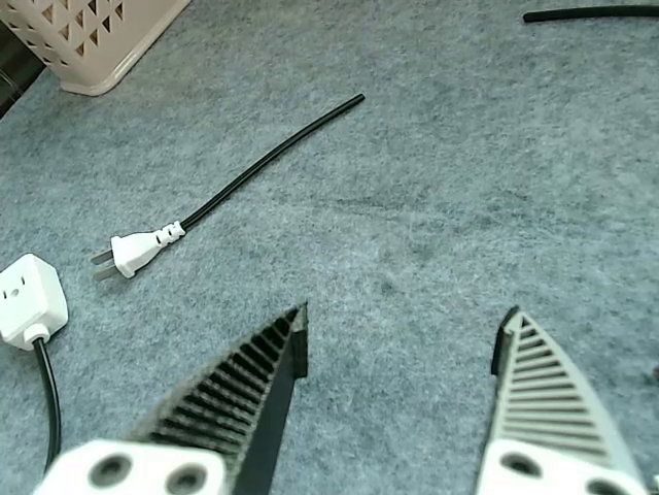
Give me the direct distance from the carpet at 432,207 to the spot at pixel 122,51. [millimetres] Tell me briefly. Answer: Estimated: 276mm.
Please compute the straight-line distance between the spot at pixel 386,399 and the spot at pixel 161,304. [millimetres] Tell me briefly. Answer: Looks like 114mm.
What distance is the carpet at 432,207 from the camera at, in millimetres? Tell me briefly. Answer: About 211mm.
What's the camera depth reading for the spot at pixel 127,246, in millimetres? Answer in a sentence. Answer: That's 234mm.
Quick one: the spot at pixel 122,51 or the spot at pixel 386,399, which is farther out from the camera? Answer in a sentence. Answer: The spot at pixel 122,51 is farther.
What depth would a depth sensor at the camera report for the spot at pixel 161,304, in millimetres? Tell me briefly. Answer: Close to 220mm.
